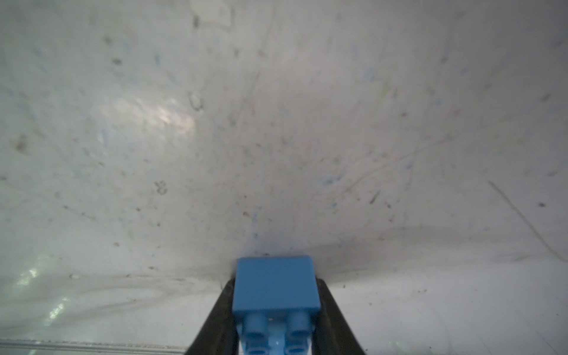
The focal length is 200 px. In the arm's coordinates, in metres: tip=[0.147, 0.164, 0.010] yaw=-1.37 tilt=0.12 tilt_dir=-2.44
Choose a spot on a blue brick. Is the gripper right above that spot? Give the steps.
Blue brick: pixel (275, 288)
Going straight down, the gripper lands at: (278, 290)
Gap right in the image ≈ -0.002 m
Gap up in the image ≈ 0.020 m
Image right, in the arm's axes = (cos(yaw), sin(yaw)) = (cos(-1.37), sin(-1.37)) = (0.199, -0.980)
Image up, in the arm's axes = (-sin(yaw), cos(yaw)) = (0.980, 0.199)
Move = gap right × image right + gap up × image up = -0.002 × (0.199, -0.980) + 0.020 × (0.980, 0.199) = (0.019, 0.006) m
Goal = tip + move = (0.147, 0.164) + (0.019, 0.006) = (0.166, 0.170) m
Distance to move = √(0.019² + 0.006²) = 0.01992 m
Lined up (within 0.02 m)? 0.01992 < 0.02, so yes
